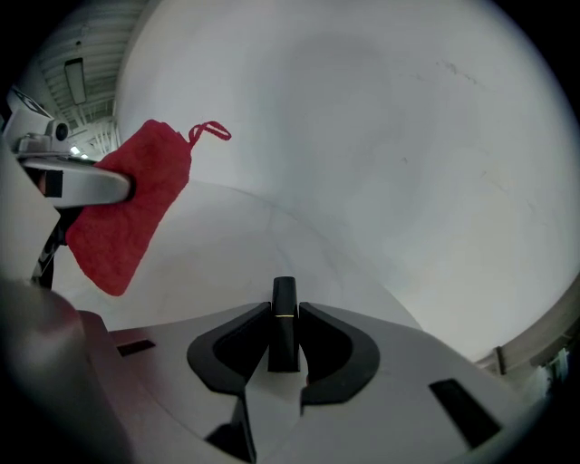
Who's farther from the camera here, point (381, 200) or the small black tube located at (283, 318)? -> point (381, 200)
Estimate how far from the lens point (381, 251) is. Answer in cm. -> Looks like 26.2 centimeters.
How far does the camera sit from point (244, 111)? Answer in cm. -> 23.4 centimeters.
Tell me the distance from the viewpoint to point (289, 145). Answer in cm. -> Close to 23.9 centimeters.
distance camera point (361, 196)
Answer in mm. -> The depth is 228 millimeters.
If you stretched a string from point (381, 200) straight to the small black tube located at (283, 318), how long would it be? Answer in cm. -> Straight line: 24.0 centimeters.
